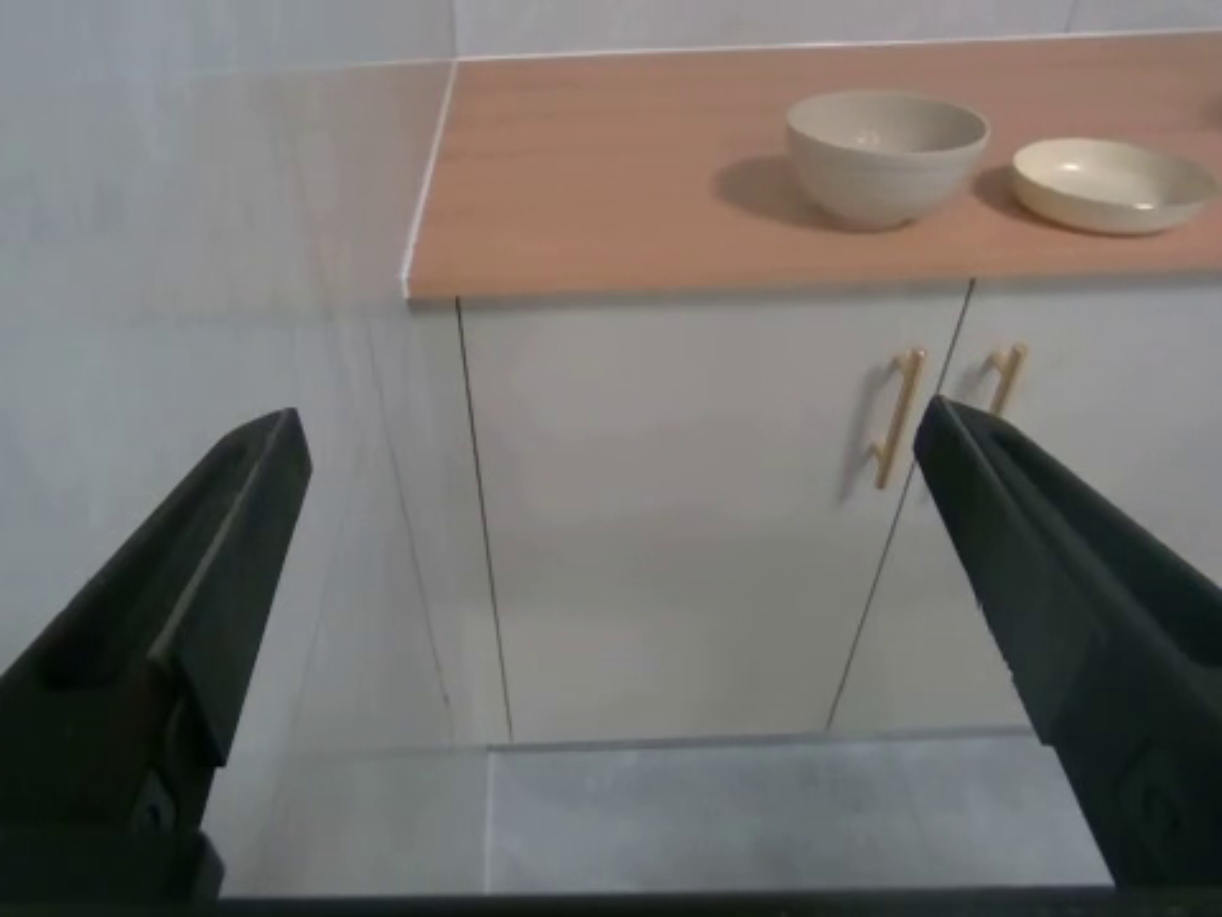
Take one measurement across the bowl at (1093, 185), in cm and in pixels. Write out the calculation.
Real size: about 14.6 cm
Edge pixels: (1014, 178), (1215, 198)
Size in pixels = sqrt((1215 - 1014)^2 + (198 - 178)^2) = 202 px
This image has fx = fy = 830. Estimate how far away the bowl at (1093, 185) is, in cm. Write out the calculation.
Distance from the camera = focal length * real size / size in pixels = 830 * 14.6 / 202 = 60.0 cm
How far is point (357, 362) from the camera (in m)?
0.435
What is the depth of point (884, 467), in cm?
70.8
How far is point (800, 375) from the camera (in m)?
0.662
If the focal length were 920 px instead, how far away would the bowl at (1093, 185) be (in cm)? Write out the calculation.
Distance from the camera = focal length * real size / size in pixels = 920 * 14.6 / 202 = 66.5 cm
